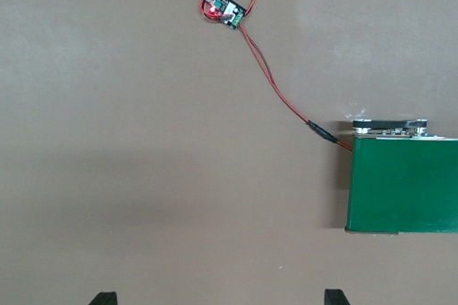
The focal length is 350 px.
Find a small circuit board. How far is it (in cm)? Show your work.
Position in the image: (231, 10)
Edge pixels: (214, 2), (240, 20)
Size in pixels = sqrt((240 - 214)^2 + (20 - 2)^2) = 32 px
Physical size ≈ 4.8 cm
Distance = focal length * physical size / size in pixels = 350 * 4.8 / 32 = 52.5 cm
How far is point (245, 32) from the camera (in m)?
0.555
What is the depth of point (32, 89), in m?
0.578
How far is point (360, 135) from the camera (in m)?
0.525
